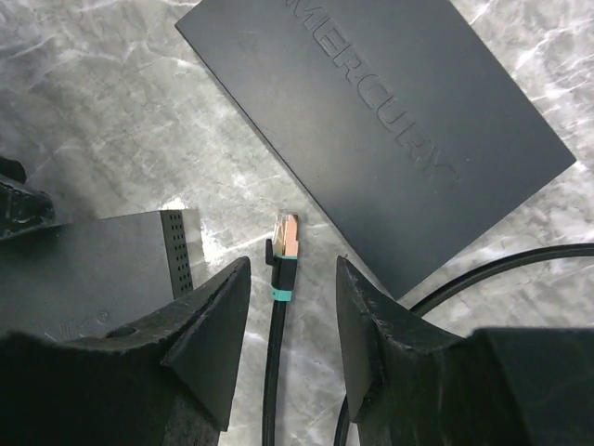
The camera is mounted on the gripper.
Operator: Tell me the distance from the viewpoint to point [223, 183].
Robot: Around 188 millimeters.
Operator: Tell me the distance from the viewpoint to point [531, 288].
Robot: Around 184 millimeters.
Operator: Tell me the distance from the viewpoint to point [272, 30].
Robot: Around 159 millimeters.
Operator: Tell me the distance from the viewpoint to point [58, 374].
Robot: Around 41 millimeters.
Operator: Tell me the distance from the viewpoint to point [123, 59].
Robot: Around 188 millimeters.
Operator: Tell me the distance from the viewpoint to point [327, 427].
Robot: Around 192 millimeters.
